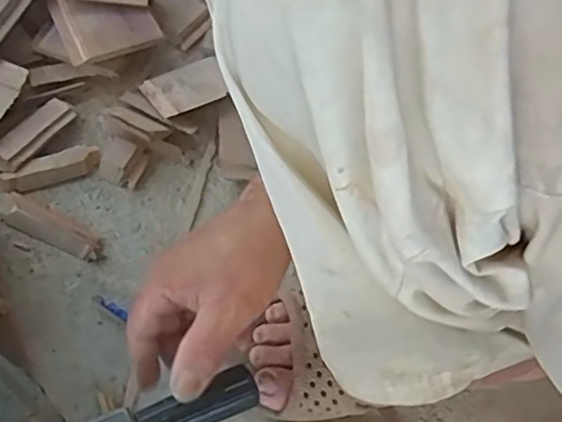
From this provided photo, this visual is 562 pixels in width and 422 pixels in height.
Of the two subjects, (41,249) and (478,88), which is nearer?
(478,88)

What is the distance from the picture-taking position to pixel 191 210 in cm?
58.0

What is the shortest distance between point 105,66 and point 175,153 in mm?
117

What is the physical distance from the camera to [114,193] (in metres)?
0.573

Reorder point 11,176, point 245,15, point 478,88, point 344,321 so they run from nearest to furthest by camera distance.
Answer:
point 478,88
point 245,15
point 344,321
point 11,176

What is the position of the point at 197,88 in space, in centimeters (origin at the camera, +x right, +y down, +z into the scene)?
(-8.2, -12.0, 62.2)

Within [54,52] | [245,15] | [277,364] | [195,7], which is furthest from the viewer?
[195,7]

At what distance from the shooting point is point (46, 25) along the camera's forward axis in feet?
2.056

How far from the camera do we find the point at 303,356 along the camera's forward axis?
1.598ft

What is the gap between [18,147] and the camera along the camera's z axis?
0.565 meters

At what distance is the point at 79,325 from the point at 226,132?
0.235 m

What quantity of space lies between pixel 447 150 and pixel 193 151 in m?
0.455

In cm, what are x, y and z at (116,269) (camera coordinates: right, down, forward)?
(-14.2, 5.1, 53.7)

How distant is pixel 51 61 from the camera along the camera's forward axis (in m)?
0.631

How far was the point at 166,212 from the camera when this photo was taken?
0.574 m

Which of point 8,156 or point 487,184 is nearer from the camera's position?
point 487,184

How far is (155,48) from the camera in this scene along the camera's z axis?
2.138 ft

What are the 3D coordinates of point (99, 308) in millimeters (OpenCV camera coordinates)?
(-152, 82, 515)

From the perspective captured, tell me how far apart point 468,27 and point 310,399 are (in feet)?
1.193

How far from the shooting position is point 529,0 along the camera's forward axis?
0.158 m

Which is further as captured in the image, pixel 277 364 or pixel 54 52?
pixel 54 52
